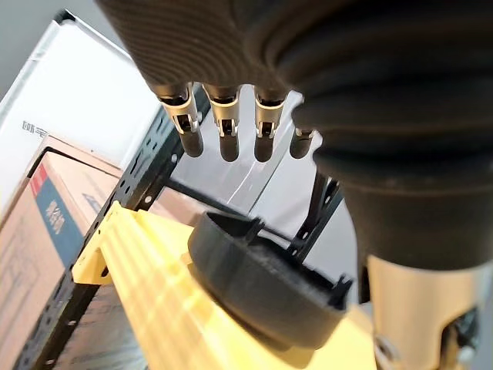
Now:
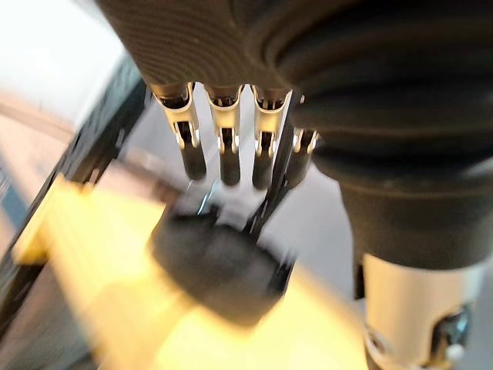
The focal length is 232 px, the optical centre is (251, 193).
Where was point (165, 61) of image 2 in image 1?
on the gripper
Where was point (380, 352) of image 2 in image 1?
on the gripper
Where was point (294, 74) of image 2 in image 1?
on the gripper
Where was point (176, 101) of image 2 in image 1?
on the gripper
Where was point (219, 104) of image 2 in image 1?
on the gripper
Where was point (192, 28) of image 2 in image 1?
on the gripper
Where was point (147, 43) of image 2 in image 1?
on the gripper
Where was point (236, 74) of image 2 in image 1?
on the gripper
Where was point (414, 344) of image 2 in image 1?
on the gripper
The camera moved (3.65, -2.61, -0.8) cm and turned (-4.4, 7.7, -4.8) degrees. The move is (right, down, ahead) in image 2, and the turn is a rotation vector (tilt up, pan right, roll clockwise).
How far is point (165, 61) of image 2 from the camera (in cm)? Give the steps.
Same point in image 1: it moves with the camera, so can't triangulate
Depth by eye: about 7.9 cm
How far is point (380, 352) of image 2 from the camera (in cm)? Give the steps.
Same point in image 1: it moves with the camera, so can't triangulate
Depth by eye: about 6.8 cm
